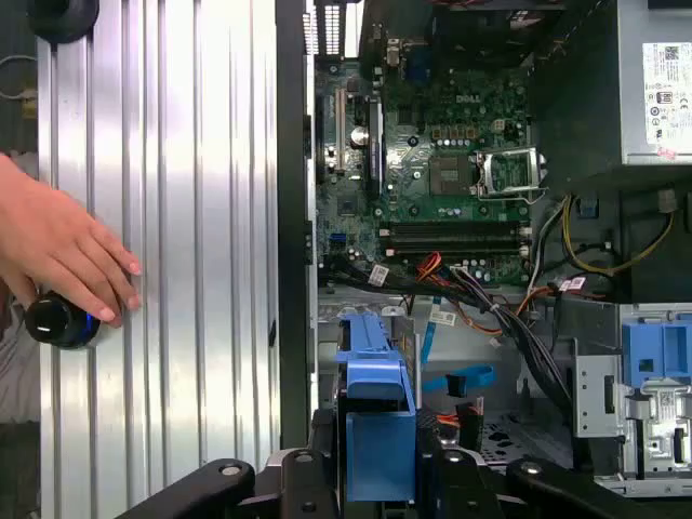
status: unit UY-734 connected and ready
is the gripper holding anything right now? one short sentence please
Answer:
no, the gripper doesn't seem to be holding anything.
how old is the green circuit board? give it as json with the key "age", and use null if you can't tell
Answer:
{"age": null}
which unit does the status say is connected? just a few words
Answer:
unit UY-734
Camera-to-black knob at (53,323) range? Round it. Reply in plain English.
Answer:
Relative to the camera, the black knob at (53,323) sits at a depth of 42 centimetres.
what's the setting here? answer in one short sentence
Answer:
it's a work area with an opened-up desktop computer next to a ribbed silver metal surface.
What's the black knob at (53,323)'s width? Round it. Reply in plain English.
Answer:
A grasp on the black knob at (53,323) requires a jaw opening of about 4 centimetres.
